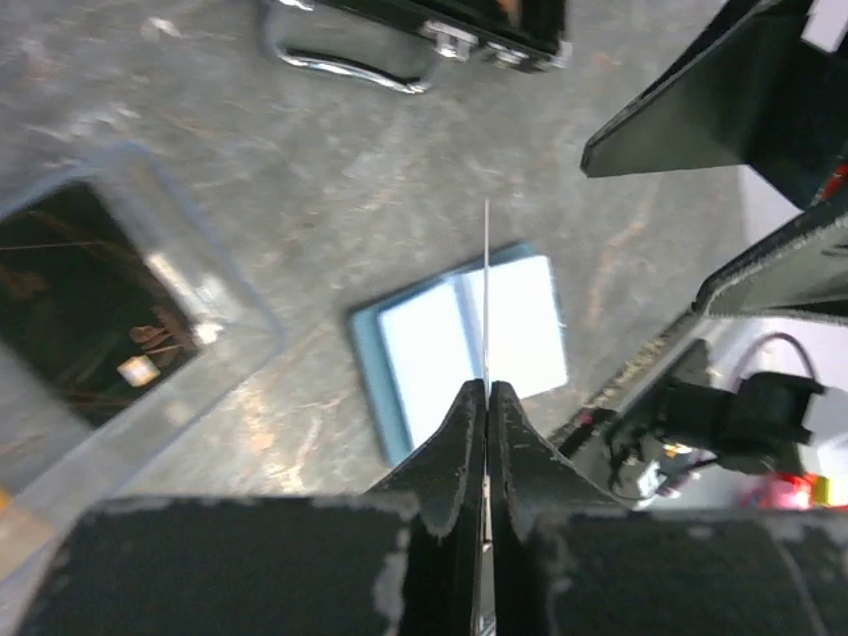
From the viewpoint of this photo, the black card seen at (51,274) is 22.3 cm away.
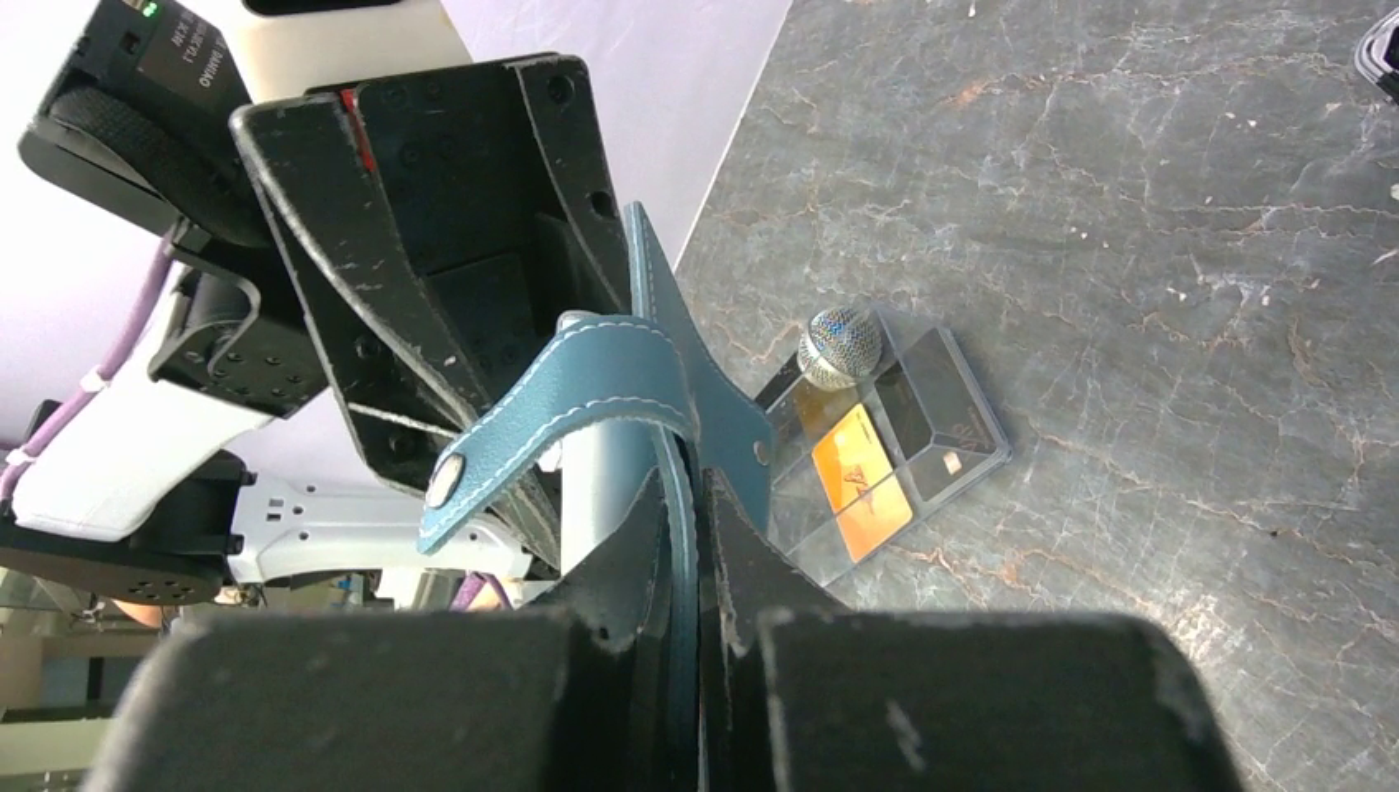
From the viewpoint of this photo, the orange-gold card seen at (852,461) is 46.3 cm away.
